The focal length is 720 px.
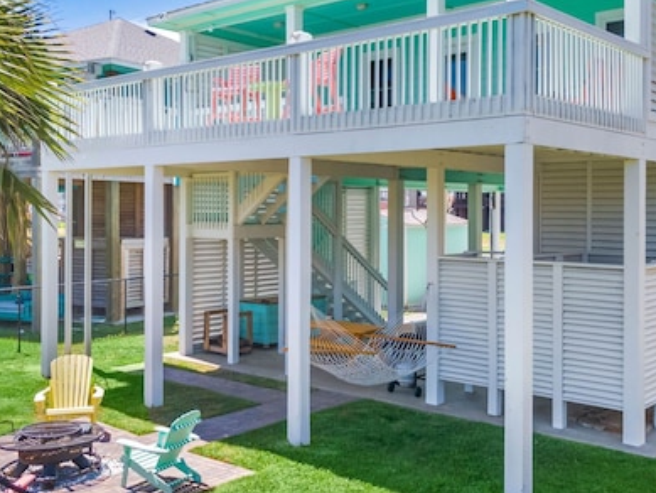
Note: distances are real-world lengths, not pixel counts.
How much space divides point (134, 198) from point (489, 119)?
1373 centimetres

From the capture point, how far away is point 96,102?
1048 cm

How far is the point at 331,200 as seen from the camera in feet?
45.2

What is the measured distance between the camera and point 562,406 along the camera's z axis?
8.28 m

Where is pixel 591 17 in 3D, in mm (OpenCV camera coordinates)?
(4028, -3499, 10780)

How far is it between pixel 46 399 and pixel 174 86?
4.11m

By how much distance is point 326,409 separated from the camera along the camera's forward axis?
930cm

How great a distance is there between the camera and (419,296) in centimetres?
2103

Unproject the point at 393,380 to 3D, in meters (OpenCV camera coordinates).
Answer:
(0.90, 1.82, 9.90)

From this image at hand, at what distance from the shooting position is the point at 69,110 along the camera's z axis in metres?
10.8

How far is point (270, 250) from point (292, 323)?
196 inches

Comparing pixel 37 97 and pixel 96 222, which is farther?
pixel 96 222

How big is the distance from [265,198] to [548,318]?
5.16 metres

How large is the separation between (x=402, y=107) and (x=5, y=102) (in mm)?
3451

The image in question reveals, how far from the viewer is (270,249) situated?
12790mm

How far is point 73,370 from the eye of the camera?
8241 mm

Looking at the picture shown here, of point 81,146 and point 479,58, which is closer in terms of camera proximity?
point 479,58

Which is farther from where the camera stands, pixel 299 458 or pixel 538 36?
pixel 299 458

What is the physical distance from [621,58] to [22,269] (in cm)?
1516

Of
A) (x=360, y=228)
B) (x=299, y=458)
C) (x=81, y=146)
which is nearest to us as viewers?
(x=299, y=458)

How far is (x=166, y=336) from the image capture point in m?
14.9

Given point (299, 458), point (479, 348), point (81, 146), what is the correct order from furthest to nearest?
1. point (81, 146)
2. point (479, 348)
3. point (299, 458)

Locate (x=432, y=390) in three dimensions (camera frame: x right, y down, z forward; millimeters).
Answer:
(1362, 1866, 9433)
